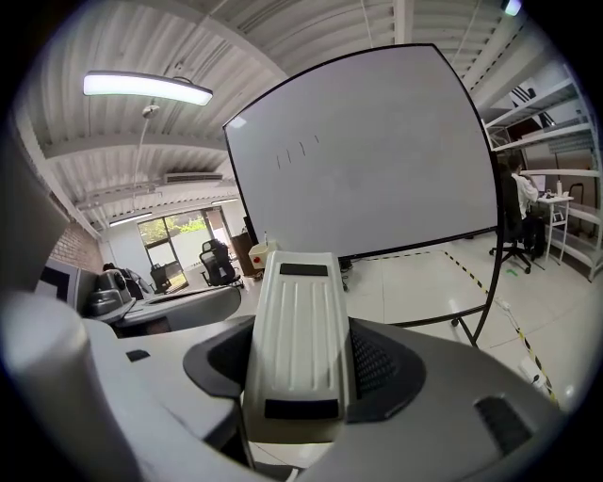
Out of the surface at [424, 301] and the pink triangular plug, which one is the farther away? Not in the image.
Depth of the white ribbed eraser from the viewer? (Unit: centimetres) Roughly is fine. 8 centimetres.
